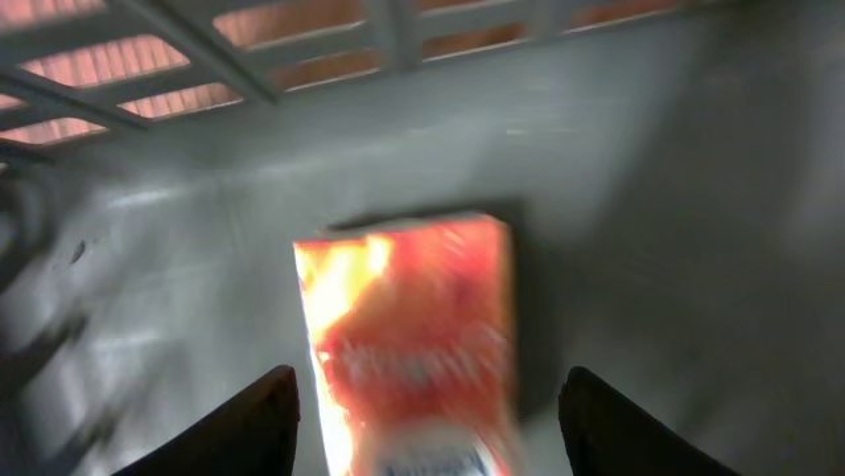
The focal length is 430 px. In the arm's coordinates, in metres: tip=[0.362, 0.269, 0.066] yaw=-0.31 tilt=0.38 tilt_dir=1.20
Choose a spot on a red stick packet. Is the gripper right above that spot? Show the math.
Red stick packet: pixel (405, 288)
Going straight down, the gripper lands at: (421, 374)
Offset right in the picture ≈ -0.005 m
Offset up in the picture ≈ 0.021 m
Picture right, in the arm's axes = (cos(yaw), sin(yaw)) = (cos(-0.31), sin(-0.31)) = (0.952, -0.305)
Picture up, in the arm's axes = (-sin(yaw), cos(yaw)) = (0.305, 0.952)
Move = offset right * picture right + offset up * picture up = -0.005 * (0.952, -0.305) + 0.021 * (0.305, 0.952) = (0.002, 0.022) m
Goal = tip + move = (0.362, 0.269) + (0.002, 0.022) = (0.364, 0.291) m
Distance to move = sqrt(0.002^2 + 0.022^2) = 0.022 m
Lined up (within 0.02 m)? 0.022 >= 0.02, so no
